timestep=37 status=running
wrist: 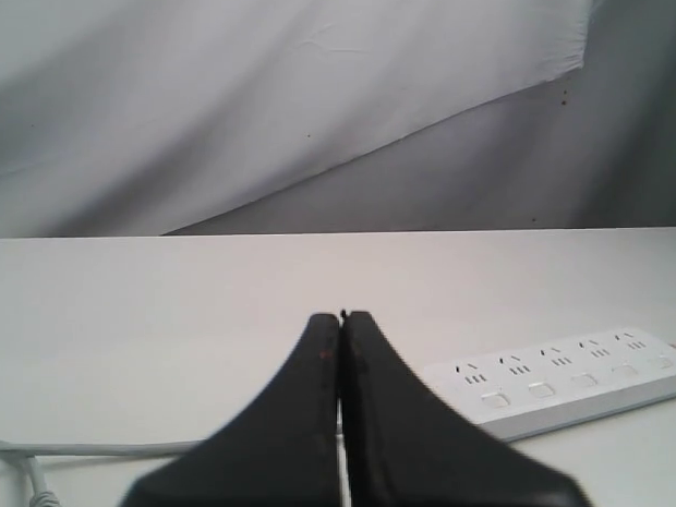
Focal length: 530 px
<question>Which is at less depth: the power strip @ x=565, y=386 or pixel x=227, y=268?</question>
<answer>power strip @ x=565, y=386</answer>
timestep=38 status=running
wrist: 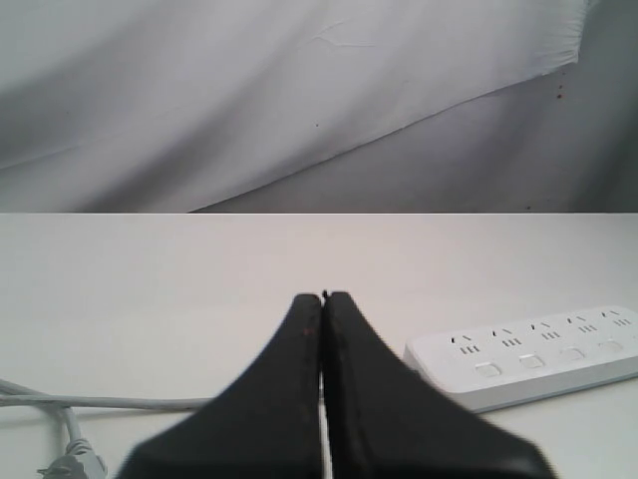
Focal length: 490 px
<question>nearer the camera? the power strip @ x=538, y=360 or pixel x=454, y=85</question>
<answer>power strip @ x=538, y=360</answer>
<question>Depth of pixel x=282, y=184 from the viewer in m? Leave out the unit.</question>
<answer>0.926</answer>
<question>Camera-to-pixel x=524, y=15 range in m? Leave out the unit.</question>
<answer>0.883</answer>
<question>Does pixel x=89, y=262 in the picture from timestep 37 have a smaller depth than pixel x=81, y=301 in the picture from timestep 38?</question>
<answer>no</answer>
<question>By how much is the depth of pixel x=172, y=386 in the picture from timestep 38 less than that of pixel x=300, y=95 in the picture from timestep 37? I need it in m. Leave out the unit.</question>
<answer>0.459</answer>
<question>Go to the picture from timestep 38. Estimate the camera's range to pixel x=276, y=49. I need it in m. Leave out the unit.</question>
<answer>0.820</answer>
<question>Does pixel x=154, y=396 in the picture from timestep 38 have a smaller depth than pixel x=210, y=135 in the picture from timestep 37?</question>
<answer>yes</answer>
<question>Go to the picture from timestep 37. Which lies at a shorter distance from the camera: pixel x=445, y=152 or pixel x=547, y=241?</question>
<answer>pixel x=547, y=241</answer>
